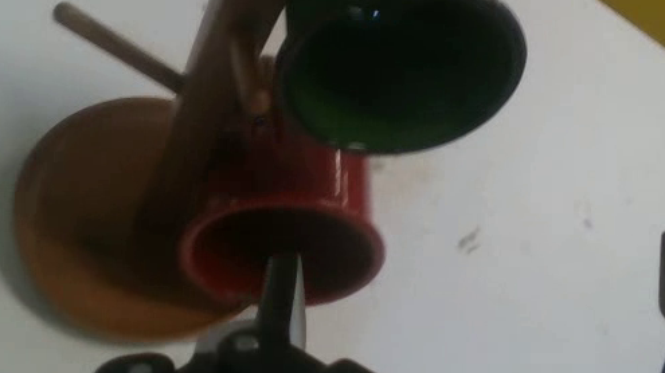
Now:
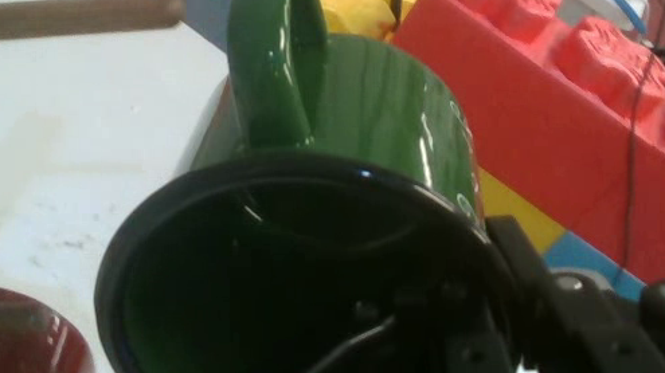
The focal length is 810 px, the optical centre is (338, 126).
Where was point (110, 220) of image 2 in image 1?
hidden
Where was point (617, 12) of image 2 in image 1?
out of view
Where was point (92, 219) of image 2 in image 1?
hidden
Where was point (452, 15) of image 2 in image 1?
out of view
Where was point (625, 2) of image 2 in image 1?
out of view
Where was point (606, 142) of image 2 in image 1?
out of view
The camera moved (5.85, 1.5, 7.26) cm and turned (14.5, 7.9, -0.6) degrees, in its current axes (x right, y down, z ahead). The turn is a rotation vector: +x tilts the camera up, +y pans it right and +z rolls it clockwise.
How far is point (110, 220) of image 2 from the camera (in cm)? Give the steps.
In image 1: hidden, so can't triangulate
Depth by eye ≈ 52.3 cm
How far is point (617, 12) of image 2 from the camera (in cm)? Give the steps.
In image 1: out of view, so can't triangulate
Depth by eye ≈ 144.4 cm
